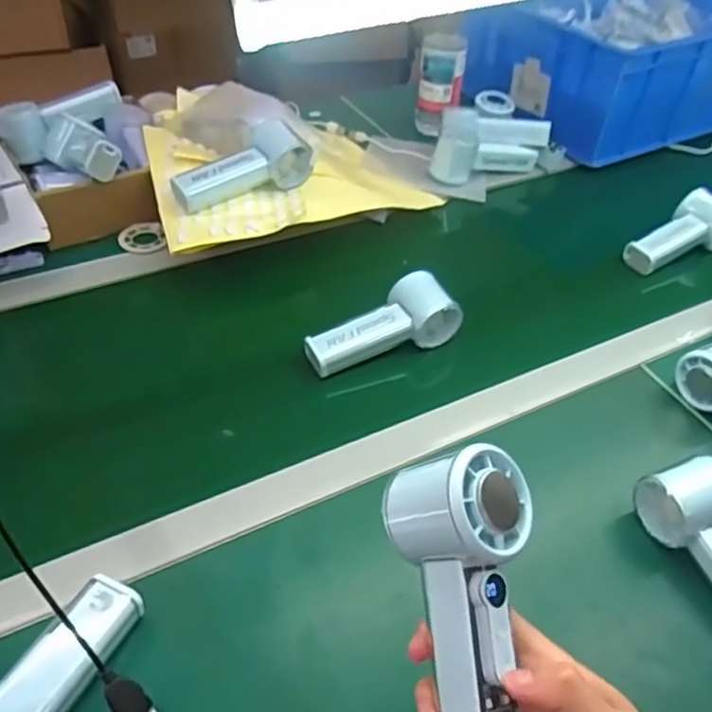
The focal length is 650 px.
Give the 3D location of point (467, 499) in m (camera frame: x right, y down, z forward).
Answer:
(0.053, 0.068, 0.309)

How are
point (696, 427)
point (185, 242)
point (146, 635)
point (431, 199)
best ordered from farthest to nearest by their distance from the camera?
point (431, 199), point (185, 242), point (696, 427), point (146, 635)

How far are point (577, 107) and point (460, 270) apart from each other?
0.322 meters

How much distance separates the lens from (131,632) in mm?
430

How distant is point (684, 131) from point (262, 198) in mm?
689

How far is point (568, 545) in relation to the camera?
0.499 meters

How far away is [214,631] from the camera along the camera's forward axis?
0.447 m

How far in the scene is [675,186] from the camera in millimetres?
1068

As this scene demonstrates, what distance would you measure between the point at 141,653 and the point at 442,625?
0.223 m

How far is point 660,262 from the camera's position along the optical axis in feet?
2.487

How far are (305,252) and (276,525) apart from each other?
16.88 inches

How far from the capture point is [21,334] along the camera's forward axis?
0.729 metres

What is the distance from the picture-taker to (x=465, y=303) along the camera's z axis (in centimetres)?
82.6

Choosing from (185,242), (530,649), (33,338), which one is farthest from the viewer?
(33,338)

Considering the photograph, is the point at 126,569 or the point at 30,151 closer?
the point at 126,569

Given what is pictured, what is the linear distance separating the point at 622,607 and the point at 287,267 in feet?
1.798

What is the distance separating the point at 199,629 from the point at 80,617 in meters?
0.079

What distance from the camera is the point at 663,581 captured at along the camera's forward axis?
0.485 metres

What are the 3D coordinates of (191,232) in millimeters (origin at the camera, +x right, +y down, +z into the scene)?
(-170, -128, 670)

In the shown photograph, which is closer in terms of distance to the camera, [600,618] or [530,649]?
[530,649]

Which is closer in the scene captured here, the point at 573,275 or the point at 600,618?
the point at 600,618

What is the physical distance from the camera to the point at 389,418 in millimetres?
889

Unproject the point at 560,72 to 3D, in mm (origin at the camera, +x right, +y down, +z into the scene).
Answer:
(295, -409, 936)
